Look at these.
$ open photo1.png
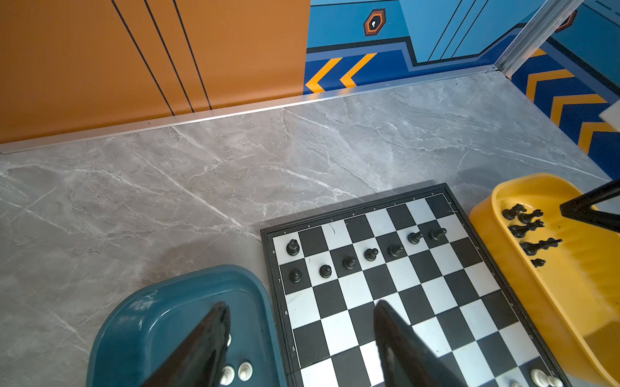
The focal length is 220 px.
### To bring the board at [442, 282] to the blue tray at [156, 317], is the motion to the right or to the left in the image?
Left

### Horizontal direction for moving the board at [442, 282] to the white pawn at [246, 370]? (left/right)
Left

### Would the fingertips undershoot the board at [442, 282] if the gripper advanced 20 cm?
Nope

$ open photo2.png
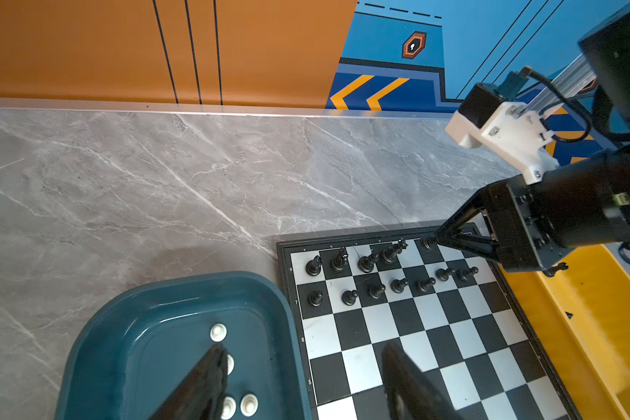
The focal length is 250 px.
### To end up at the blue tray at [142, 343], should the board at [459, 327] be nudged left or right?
Left

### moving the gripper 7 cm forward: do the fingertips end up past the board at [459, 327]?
Nope

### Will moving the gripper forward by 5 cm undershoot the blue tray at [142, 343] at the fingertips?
Yep

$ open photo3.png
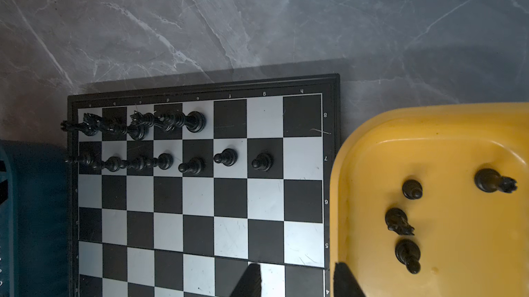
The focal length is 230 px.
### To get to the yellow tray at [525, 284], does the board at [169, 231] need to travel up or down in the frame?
Down

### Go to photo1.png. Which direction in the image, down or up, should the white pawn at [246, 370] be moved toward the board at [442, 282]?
Up

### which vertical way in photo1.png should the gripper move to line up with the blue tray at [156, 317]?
Down

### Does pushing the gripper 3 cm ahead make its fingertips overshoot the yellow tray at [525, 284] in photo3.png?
Nope

